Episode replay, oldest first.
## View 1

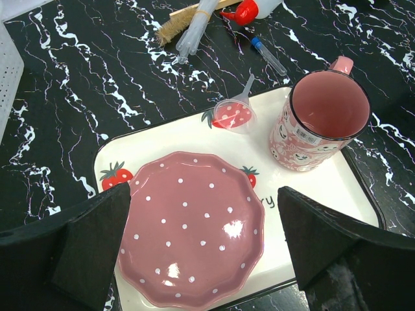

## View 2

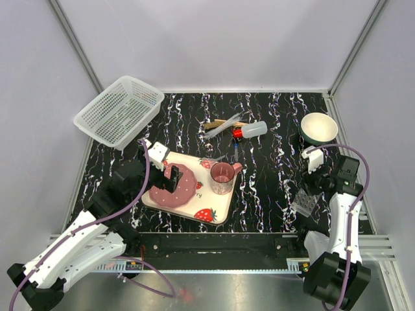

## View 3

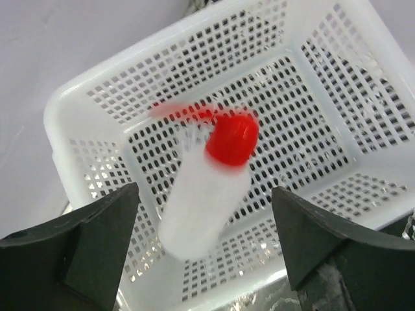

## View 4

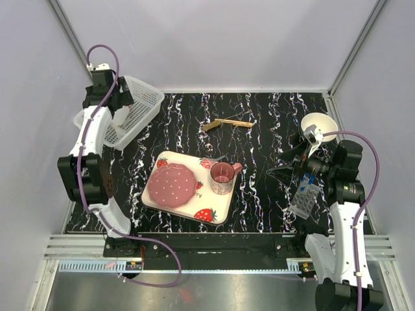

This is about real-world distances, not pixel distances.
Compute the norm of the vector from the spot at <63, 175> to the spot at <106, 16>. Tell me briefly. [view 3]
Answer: Roughly 0.168m in a straight line.
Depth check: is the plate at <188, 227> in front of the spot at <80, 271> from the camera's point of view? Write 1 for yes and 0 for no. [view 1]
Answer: 0
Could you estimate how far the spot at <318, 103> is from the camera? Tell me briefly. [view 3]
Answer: Maybe 0.340m.
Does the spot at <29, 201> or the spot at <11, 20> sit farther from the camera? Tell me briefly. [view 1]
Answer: the spot at <11, 20>
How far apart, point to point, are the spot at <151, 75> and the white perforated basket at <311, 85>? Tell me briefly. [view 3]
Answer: Close to 0.212m.
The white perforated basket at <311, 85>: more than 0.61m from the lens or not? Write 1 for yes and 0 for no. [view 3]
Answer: 0
